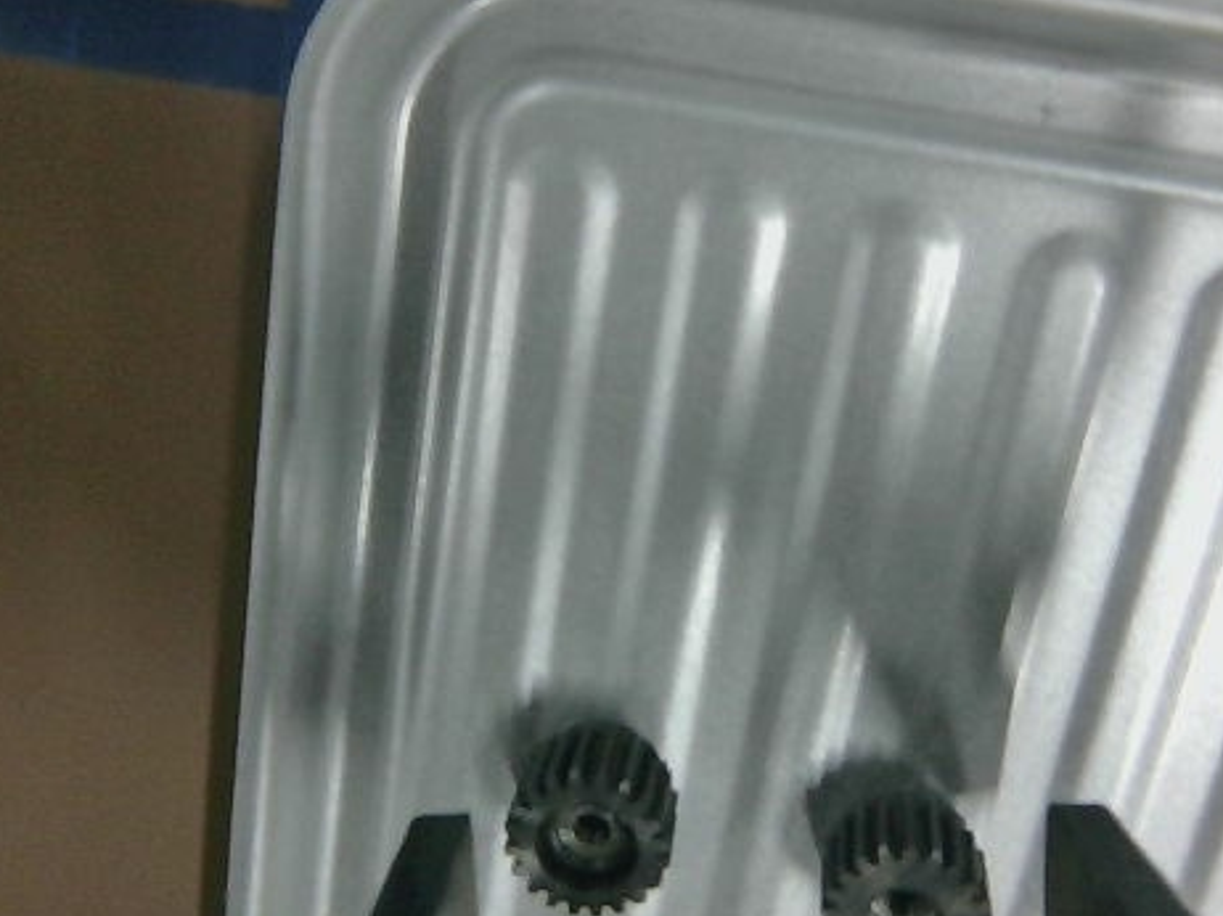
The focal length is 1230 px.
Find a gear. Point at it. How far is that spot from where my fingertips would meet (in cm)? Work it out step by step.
Where the fingertips would meet: pixel (755, 861), depth ~ 16.0 cm
Gear: pixel (591, 822), depth ~ 15.9 cm
Forward = object depth - fingertip depth = 15.9 - 16.0 = -0.1 cm
Right of the fingertips ~ -2.1 cm
Down from the fingertips ~ -0.6 cm
Total distance = sqrt(forward**2 + right**2 + down**2) = sqrt((-0.1)**2 + (-2.1)**2 + (-0.6)**2) = 2.2 cm
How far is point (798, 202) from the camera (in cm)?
14.3
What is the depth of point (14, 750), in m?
0.173
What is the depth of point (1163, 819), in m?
0.160
